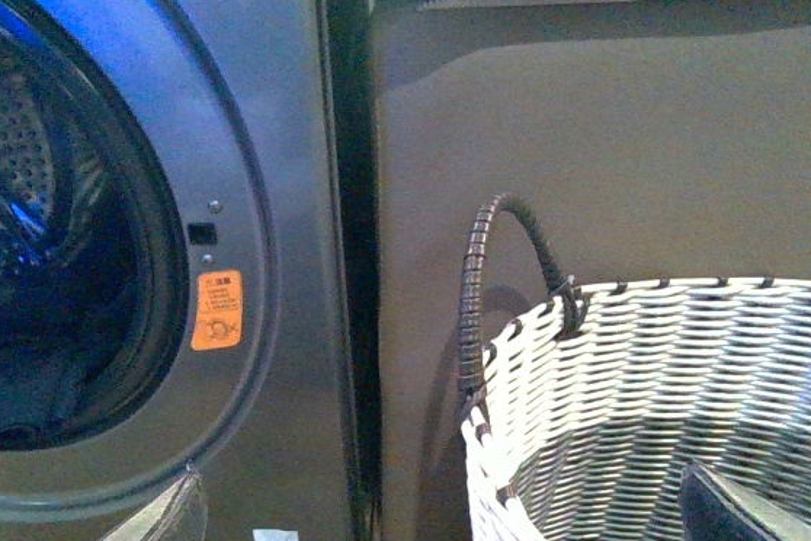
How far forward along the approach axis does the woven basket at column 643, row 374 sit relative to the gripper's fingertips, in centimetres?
29.0
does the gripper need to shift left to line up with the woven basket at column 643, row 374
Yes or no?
no
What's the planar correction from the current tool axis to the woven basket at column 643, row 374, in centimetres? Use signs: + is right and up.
18.7, -16.1
